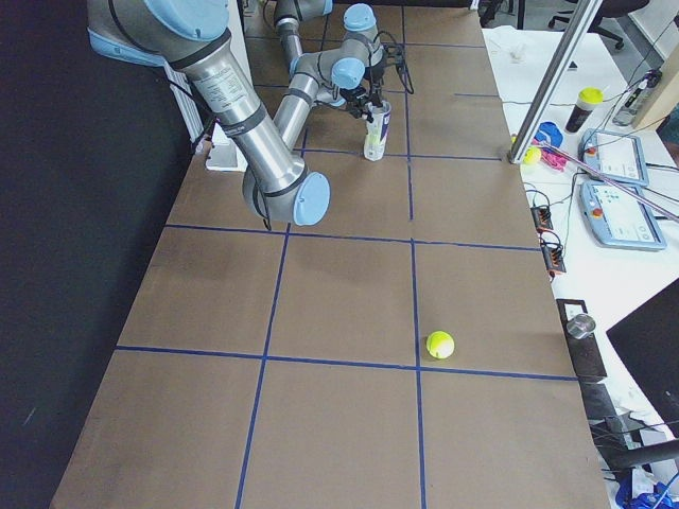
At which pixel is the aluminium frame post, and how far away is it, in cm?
(581, 20), 102.6 cm
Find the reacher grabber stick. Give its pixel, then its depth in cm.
(675, 216), 138.6 cm
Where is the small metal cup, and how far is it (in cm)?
(580, 326), 108.1 cm
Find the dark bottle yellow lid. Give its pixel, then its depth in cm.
(589, 97), 156.1 cm
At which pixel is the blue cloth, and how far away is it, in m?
(546, 132), 1.674 m
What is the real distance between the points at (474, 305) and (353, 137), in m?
0.795
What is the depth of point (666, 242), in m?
1.340
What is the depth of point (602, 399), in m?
1.031
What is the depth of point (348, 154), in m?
1.468
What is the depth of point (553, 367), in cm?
100.6
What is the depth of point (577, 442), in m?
0.907
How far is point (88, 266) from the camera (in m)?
1.037
